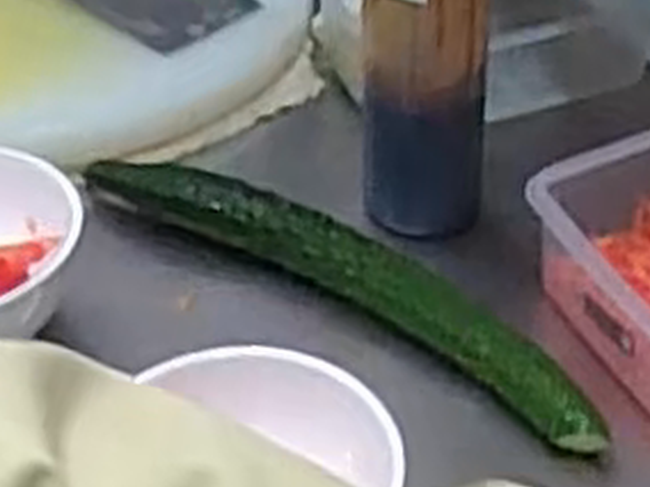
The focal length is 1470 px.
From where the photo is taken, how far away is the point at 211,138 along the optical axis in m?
0.933

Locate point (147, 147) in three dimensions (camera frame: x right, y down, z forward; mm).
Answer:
(-110, -60, 927)

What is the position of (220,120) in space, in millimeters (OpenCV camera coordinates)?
(-65, -78, 933)

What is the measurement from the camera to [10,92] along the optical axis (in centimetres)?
100.1

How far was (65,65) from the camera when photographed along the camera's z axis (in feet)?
3.231

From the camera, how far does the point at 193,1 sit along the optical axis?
987 mm

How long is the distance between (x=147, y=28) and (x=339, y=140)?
0.492 ft

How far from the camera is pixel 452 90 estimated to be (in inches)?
32.18

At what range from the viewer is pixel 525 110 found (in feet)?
3.118

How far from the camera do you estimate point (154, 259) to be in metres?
0.866

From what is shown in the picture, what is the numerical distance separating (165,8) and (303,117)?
12.7 centimetres

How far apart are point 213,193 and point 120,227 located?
0.267 feet

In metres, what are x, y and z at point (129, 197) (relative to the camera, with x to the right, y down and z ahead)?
(-0.112, -0.027, 0.856)

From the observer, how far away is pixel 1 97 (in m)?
1.001

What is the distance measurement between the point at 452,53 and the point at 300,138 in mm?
162

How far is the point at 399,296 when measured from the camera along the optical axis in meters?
0.761

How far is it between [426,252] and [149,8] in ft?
0.935
